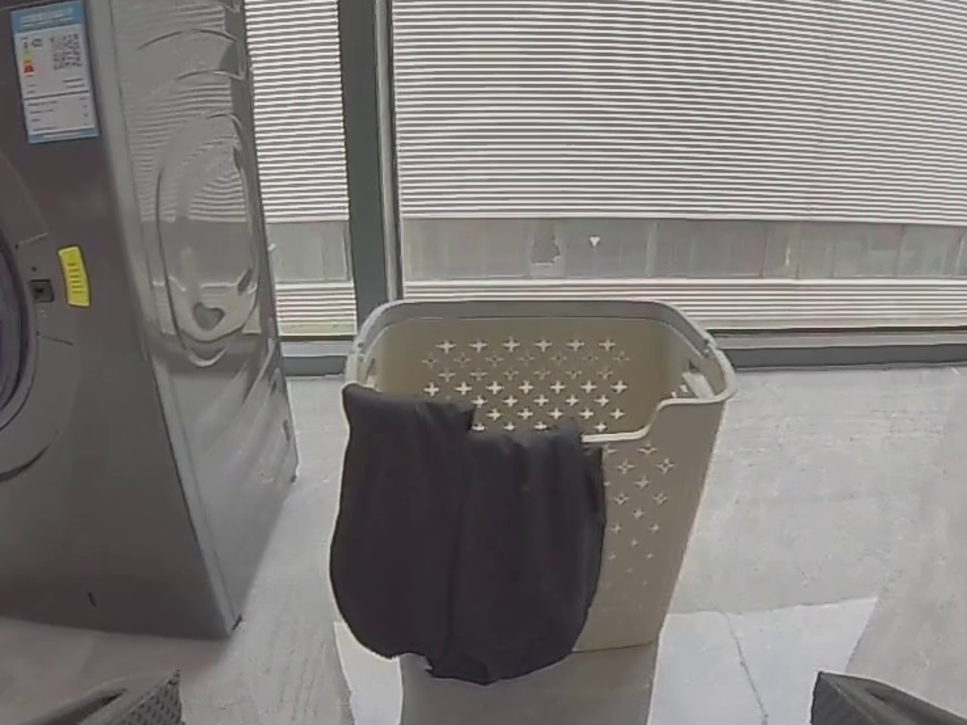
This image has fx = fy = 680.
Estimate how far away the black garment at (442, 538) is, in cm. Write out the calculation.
Physical size ≈ 24.7 cm
Edge pixels: (337, 522), (600, 564)
Size in the image = √((600 - 337)² + (564 - 522)²) = 266 px
Depth = focal length × physical size / size in the image = 680 × 24.7 / 266 = 63.1 cm
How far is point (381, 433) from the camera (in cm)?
58.8
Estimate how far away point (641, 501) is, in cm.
64.6
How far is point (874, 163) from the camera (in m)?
1.30
